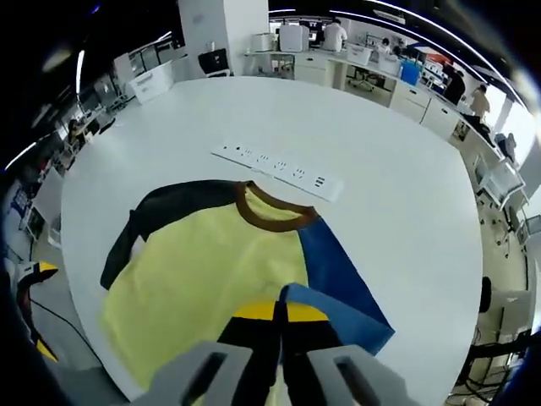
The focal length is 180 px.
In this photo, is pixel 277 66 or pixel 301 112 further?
pixel 277 66

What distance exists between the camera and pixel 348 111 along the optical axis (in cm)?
48.3

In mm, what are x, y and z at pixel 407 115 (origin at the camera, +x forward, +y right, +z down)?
(1286, 1379, -1087)

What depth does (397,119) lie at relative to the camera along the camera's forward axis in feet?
1.58

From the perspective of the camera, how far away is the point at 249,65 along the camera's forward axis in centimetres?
180.9

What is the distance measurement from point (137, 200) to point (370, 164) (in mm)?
543

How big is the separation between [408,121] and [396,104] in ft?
4.37

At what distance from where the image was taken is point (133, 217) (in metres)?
0.28

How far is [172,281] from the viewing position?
229 millimetres

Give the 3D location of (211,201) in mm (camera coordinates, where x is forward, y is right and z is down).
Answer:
(299, -117, -28)

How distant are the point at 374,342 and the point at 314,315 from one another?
174mm

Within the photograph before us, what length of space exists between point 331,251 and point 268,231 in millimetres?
99

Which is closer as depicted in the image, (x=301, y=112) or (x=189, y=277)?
(x=189, y=277)

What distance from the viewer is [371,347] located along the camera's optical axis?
16.5cm

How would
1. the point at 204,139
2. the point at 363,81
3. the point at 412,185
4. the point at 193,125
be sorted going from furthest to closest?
the point at 363,81, the point at 193,125, the point at 204,139, the point at 412,185

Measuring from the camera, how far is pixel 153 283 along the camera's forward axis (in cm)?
22.5

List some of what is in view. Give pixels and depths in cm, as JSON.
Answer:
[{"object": "blue sleeve", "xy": [333, 275], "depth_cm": 23.1}, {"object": "white power strip", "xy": [279, 169], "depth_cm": 34.0}]

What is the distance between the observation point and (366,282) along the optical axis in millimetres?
226
